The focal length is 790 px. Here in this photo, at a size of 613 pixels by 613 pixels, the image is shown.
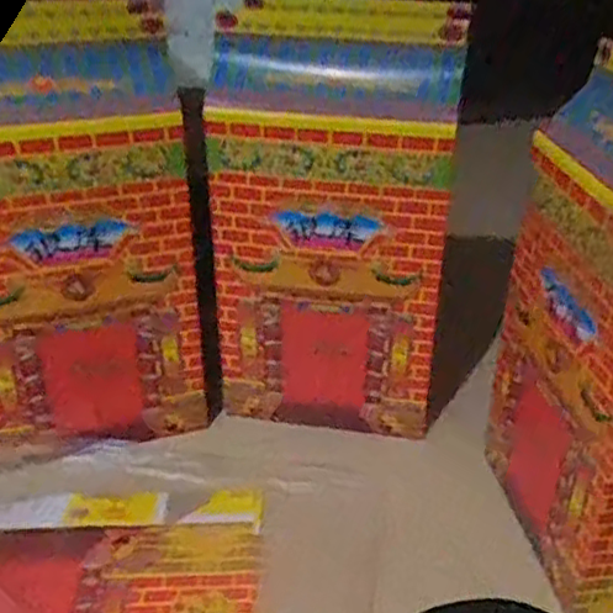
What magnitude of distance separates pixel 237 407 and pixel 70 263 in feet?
1.165

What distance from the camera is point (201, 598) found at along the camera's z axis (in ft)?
3.155

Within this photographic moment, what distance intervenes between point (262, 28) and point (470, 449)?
68.2cm

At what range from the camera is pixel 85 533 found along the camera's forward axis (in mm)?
1045

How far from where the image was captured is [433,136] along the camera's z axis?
3.245ft

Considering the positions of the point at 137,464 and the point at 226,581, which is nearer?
the point at 226,581

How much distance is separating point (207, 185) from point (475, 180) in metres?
0.369

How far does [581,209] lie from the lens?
82.6cm

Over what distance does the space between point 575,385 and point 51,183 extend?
2.181ft

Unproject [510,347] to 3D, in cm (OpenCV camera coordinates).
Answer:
(27.8, 5.6, 106.9)

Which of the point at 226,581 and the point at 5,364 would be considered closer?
the point at 226,581

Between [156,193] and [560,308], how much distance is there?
53.3 centimetres

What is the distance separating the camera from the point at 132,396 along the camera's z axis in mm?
1169

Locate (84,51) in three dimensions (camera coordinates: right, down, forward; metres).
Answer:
(-0.269, -0.310, 0.972)

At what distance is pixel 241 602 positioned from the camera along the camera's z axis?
3.144 ft

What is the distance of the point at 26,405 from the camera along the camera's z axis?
1133 millimetres

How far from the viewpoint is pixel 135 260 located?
107.7cm

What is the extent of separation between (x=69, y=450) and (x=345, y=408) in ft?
1.374

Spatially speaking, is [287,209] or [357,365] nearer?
[287,209]

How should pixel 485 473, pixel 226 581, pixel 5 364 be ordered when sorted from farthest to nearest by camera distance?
1. pixel 485 473
2. pixel 5 364
3. pixel 226 581

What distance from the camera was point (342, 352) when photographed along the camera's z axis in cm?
117.9

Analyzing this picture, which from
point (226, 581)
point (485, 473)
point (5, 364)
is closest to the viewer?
point (226, 581)

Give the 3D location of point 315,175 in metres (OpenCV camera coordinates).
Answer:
(0.011, -0.170, 1.029)
